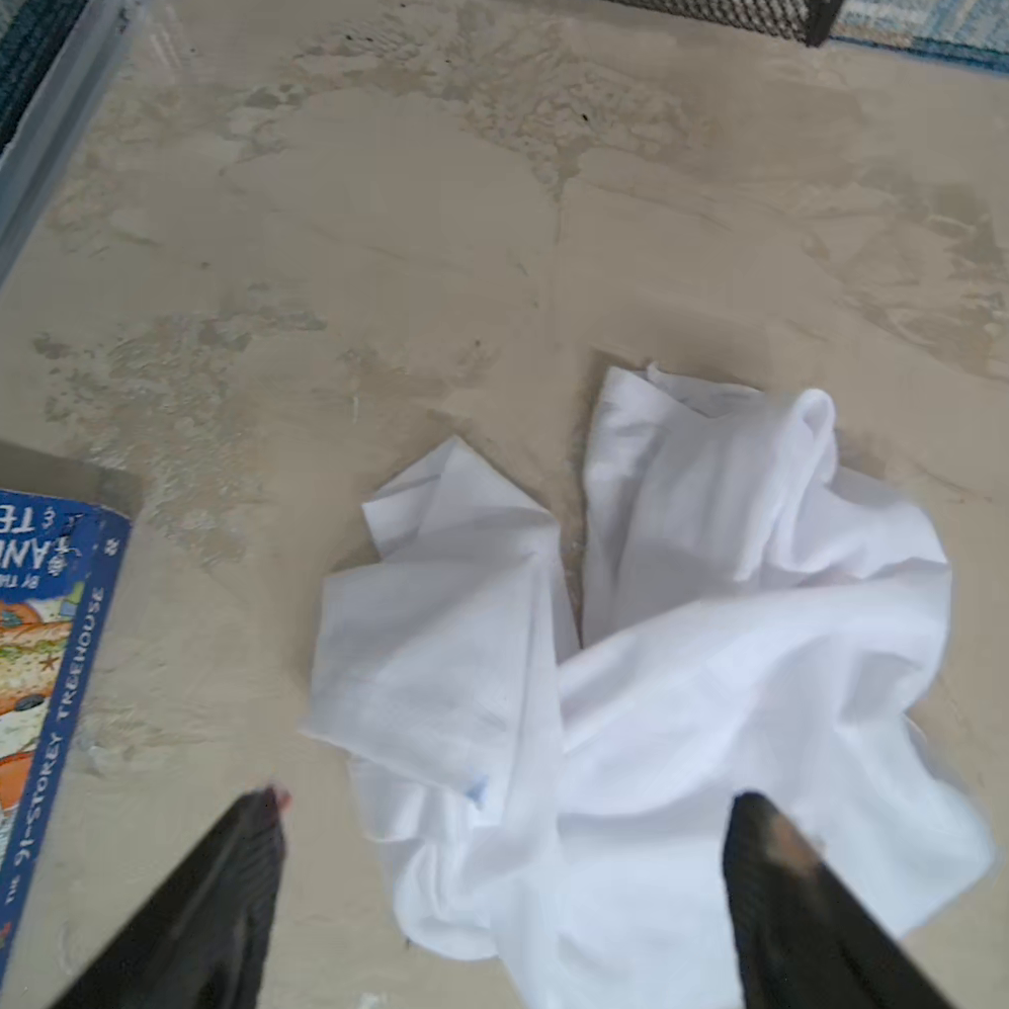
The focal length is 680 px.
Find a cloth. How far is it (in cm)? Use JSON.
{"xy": [724, 645], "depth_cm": 23.1}
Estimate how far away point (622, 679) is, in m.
0.230
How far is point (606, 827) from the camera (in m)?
0.222
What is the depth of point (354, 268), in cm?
33.8
